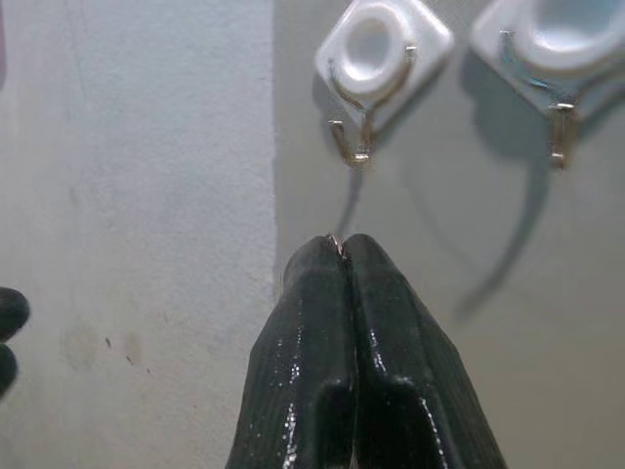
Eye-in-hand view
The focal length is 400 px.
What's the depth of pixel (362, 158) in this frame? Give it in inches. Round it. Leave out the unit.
6
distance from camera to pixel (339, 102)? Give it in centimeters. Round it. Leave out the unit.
15
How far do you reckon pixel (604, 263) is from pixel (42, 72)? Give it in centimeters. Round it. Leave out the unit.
39
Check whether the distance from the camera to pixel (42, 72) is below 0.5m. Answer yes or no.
yes
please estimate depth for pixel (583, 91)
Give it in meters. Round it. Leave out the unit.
0.10
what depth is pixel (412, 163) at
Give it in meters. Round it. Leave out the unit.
0.13
